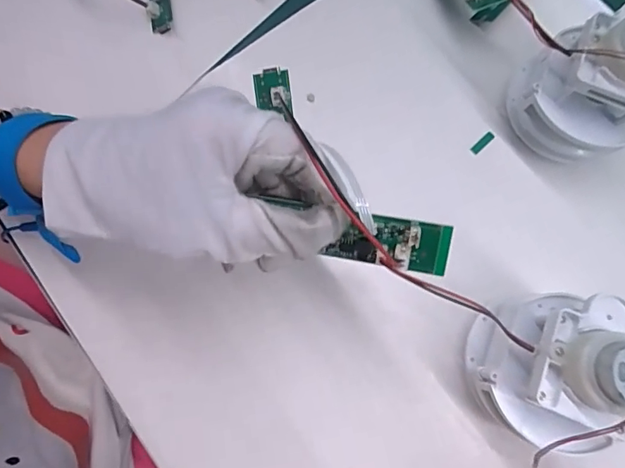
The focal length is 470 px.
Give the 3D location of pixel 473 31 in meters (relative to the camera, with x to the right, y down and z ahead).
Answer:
(0.105, -0.135, 0.306)

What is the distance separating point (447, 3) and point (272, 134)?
0.217 metres

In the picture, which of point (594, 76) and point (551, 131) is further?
point (551, 131)

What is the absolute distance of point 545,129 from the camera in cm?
26.6

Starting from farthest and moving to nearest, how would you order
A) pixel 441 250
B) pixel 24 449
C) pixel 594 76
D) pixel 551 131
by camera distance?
pixel 24 449 > pixel 551 131 > pixel 594 76 > pixel 441 250

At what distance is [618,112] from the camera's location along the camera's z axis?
0.820 ft

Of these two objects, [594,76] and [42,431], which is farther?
[42,431]

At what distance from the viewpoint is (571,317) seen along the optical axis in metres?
0.212

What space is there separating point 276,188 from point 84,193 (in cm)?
7.6

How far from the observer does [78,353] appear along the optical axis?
39.6 cm

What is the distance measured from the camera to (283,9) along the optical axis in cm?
29.2

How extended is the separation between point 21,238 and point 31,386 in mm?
161

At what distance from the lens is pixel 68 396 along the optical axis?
1.259 ft

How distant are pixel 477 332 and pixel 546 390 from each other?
48mm

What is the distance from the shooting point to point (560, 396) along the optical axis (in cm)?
20.3

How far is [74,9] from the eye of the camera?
0.967 ft

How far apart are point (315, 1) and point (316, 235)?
0.640 ft

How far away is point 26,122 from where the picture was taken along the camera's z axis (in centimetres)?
19.9

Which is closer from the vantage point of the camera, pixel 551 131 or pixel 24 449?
pixel 551 131

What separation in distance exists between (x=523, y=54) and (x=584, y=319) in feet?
0.543

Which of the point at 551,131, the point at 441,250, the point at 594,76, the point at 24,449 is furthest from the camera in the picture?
the point at 24,449

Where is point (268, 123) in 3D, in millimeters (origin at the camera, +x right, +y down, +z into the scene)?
(-17, -42, 170)

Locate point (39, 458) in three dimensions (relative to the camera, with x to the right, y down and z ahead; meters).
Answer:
(-0.178, 0.145, 0.302)
